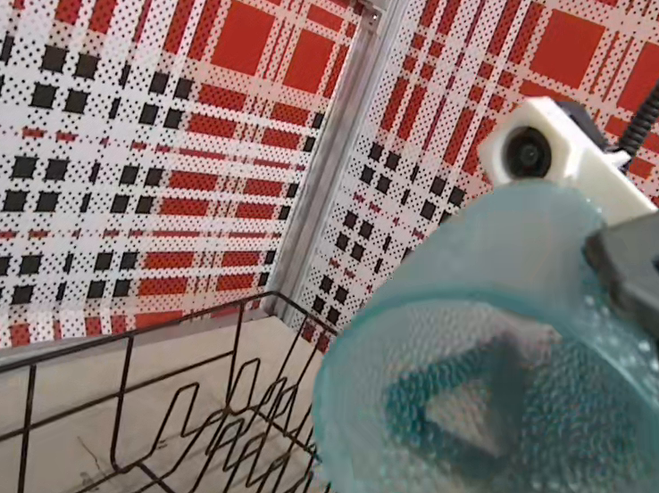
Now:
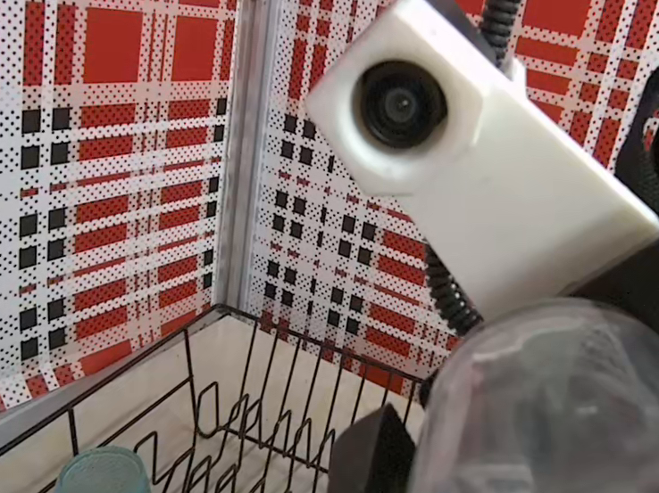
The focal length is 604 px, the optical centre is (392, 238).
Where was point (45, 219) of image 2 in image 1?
[144, 174]
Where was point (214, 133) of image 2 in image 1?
[305, 143]
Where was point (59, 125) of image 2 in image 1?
[180, 93]
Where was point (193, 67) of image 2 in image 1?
[303, 77]
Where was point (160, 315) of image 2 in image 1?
[214, 296]
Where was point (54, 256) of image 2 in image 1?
[141, 210]
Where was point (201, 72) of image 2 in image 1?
[309, 84]
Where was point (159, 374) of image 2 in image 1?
[208, 339]
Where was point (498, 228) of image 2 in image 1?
moved
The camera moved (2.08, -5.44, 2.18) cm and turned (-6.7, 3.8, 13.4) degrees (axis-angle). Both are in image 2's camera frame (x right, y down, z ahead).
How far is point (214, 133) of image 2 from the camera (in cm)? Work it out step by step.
Same point in image 1: (305, 143)
Lens distortion: small
Corrected for the turn = (305, 143) rotated by (6.7, -3.8, -13.4) degrees = (232, 96)
Disparity in y = 96 − 133 = -37 px
Pixels from centre = 96 − 238 = -142 px
Depth = (focal length × move down − pixels from centre × move ahead) / disparity = (604 × (-5.44) − (-142) × 2.18) / (-37) = (-3285.76 − (-309.56)) / (-37) = -2976.2 / (-37) = 80.4 cm
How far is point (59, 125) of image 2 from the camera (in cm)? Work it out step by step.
Same point in image 1: (180, 93)
Lens distortion: small, but non-square pixels can throw off triangulation
Depth by eye ≈ 59.5 cm
